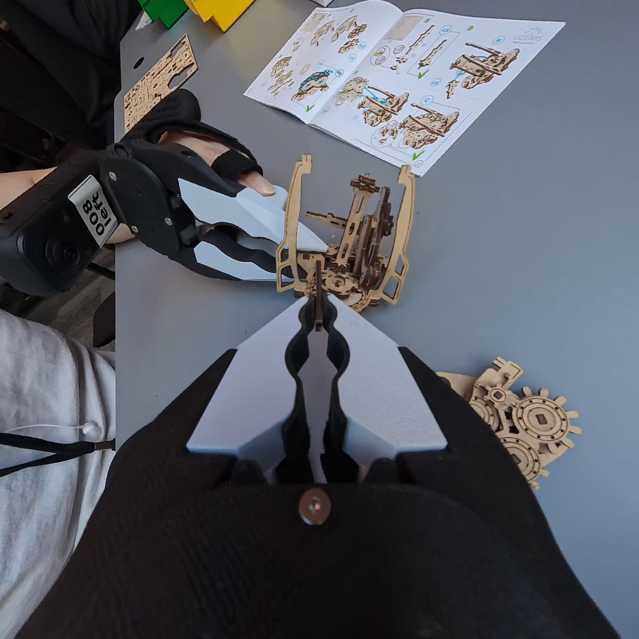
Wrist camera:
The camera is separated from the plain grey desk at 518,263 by 157 mm.
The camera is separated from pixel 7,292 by 2373 mm.
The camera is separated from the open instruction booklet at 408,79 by 237 mm.
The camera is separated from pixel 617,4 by 177 mm.
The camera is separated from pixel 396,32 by 259 mm.
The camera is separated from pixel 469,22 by 227 mm.
